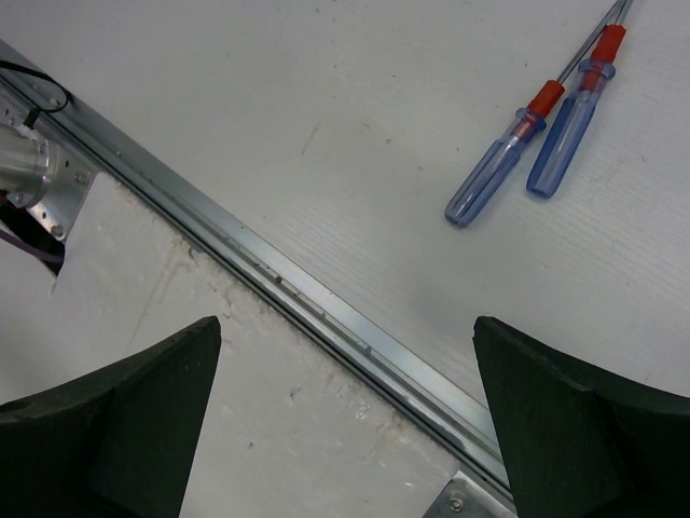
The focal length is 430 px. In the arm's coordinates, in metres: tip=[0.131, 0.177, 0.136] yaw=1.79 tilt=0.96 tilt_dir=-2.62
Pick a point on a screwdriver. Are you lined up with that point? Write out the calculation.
Screwdriver: at (501, 157)
Going straight down, the gripper lands at: (433, 307)
Gap right in the picture ≈ 0.048 m
Gap up in the picture ≈ 0.094 m
Picture right, in the arm's axes = (cos(yaw), sin(yaw)) = (cos(1.79), sin(1.79)) = (-0.217, 0.976)
Picture up, in the arm's axes = (-sin(yaw), cos(yaw)) = (-0.976, -0.217)
Move = gap right × picture right + gap up × picture up = 0.048 × (-0.217, 0.976) + 0.094 × (-0.976, -0.217) = (-0.102, 0.026) m
New position = tip + move = (0.131, 0.177) + (-0.102, 0.026) = (0.029, 0.203) m
Distance to move = √((-0.102)² + 0.026²) = 0.105 m
Lined up (within 0.02 m)? 0.105 ≥ 0.02, so no
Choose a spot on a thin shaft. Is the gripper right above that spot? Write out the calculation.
Thin shaft: at (583, 51)
Going straight down, the gripper lands at: (433, 307)
Gap right in the picture ≈ 0.095 m
Gap up in the picture ≈ 0.155 m
Picture right, in the arm's axes = (cos(yaw), sin(yaw)) = (cos(1.79), sin(1.79)) = (-0.217, 0.976)
Picture up, in the arm's axes = (-sin(yaw), cos(yaw)) = (-0.976, -0.217)
Move = gap right × picture right + gap up × picture up = 0.095 × (-0.217, 0.976) + 0.155 × (-0.976, -0.217) = (-0.172, 0.059) m
New position = tip + move = (0.131, 0.177) + (-0.172, 0.059) = (-0.041, 0.236) m
Distance to move = √((-0.172)² + 0.059²) = 0.182 m
Lined up (within 0.02 m)? 0.182 ≥ 0.02, so no
